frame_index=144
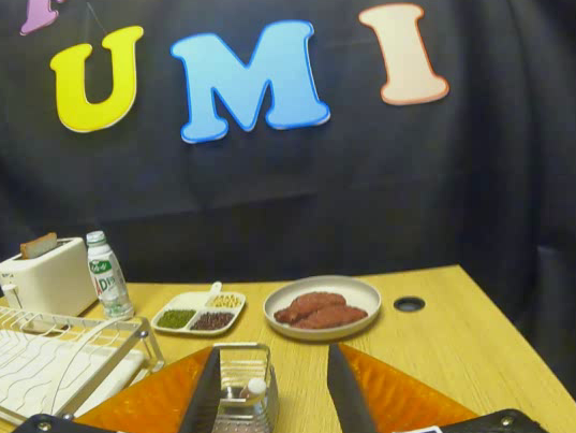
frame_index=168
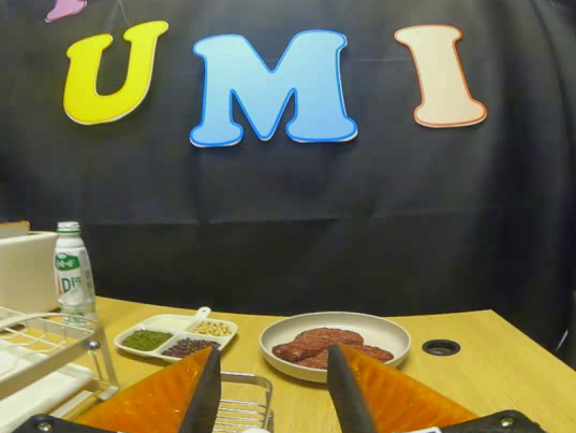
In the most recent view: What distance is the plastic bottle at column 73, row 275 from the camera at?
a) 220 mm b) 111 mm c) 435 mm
c
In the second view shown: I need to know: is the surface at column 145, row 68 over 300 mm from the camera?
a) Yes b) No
a
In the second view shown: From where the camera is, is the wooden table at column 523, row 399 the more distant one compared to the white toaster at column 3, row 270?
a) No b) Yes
a
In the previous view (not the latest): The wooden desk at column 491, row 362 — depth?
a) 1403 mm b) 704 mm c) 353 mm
c
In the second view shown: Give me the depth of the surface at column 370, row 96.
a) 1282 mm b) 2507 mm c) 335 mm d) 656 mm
d
